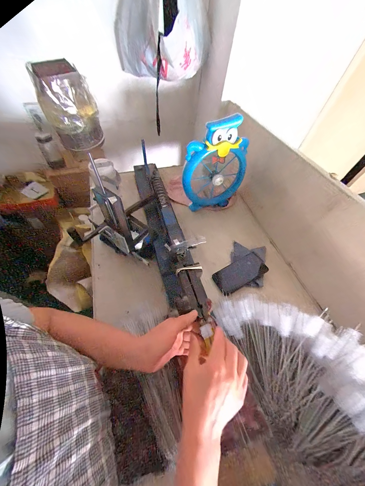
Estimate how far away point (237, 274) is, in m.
0.546
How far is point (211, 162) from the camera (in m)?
0.582
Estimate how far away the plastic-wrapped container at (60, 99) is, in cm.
22.7
